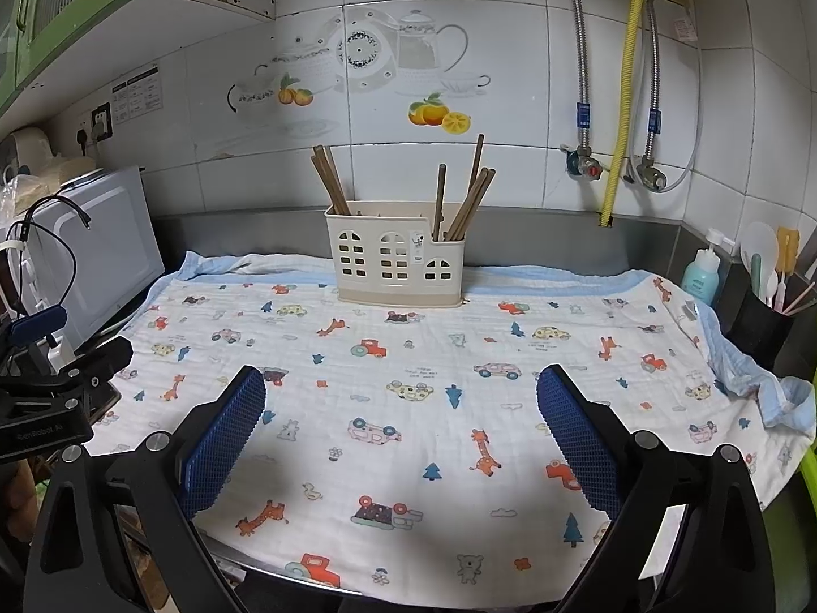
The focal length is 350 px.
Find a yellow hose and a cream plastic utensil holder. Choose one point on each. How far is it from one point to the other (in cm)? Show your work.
Yellow hose: at (627, 100), depth: about 41.5 cm
Cream plastic utensil holder: at (388, 261), depth: about 48.9 cm
Gap across the image: about 45.7 cm
Depth gap = 48.9 - 41.5 = 7.4 cm
Distance = sqrt(gap across the image^2 + depth gap^2) = sqrt(45.7^2 + 7.4^2) = 46.3 cm
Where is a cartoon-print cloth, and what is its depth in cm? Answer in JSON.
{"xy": [400, 468], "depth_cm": 28.4}
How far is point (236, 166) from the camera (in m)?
0.595
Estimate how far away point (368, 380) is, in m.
0.389
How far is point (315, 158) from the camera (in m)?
0.483
